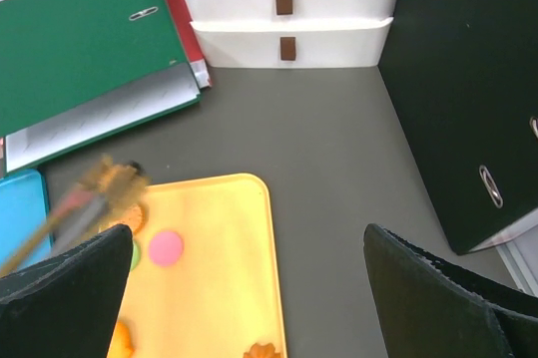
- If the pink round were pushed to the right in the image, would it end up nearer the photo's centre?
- yes
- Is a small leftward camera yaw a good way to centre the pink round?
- yes
